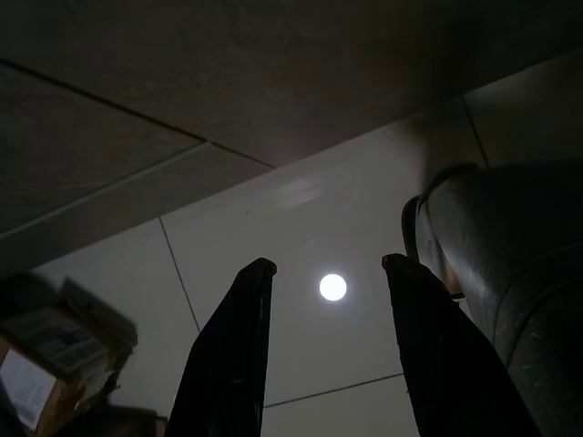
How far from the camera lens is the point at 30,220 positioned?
37.8cm

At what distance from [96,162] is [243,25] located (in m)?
0.177

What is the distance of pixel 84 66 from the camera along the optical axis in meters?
0.165

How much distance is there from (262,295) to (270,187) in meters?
0.572

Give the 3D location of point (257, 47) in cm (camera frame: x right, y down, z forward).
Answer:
(-2.0, -9.2, 19.8)

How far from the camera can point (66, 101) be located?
18.8 cm

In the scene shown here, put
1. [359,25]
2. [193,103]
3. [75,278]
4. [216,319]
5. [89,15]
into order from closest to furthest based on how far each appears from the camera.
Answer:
[216,319], [89,15], [359,25], [193,103], [75,278]

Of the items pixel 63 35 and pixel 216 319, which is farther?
pixel 63 35

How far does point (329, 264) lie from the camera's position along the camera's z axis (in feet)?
2.117

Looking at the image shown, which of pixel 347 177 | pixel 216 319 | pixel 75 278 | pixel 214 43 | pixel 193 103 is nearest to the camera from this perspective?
pixel 216 319

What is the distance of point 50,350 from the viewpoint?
0.614m

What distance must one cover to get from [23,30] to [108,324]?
747 mm

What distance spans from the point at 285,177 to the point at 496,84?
361 millimetres

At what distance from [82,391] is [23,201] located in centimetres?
46.2

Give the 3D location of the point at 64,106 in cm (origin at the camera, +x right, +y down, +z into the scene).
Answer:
(-12.1, -5.9, 19.2)

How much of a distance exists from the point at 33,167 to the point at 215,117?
0.428ft

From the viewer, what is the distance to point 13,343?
59.5 cm

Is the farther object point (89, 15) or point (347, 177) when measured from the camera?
point (347, 177)

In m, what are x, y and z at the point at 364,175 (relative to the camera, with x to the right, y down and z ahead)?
(0.115, -0.072, 0.615)

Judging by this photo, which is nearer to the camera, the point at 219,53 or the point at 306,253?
the point at 219,53

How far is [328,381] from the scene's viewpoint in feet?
2.176

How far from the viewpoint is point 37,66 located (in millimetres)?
154

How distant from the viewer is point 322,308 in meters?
0.655
